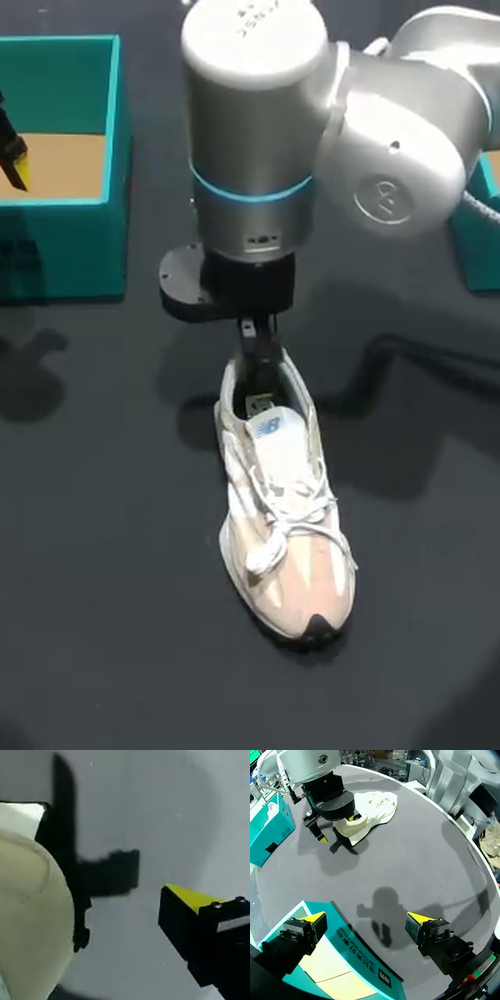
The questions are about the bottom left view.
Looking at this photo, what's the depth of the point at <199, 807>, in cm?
18 centimeters

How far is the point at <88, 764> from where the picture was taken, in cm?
15 centimeters

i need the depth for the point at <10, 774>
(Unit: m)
0.14 meters

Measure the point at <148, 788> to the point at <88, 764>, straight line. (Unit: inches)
2 inches

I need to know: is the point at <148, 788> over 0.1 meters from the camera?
yes

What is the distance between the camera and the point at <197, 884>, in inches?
8 inches

